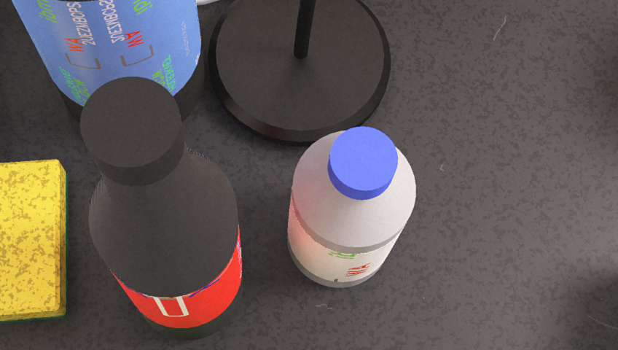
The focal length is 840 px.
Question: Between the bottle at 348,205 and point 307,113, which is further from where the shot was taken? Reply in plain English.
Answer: In terms of distance to the camera, between point 307,113 and the bottle at 348,205 the larger belongs to point 307,113.

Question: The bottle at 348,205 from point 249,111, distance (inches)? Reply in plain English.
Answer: The actual distance between the bottle at 348,205 and point 249,111 is close to 5.2 in.

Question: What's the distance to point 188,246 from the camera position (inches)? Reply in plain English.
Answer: The distance from the camera to point 188,246 comes out to 12.4 in.

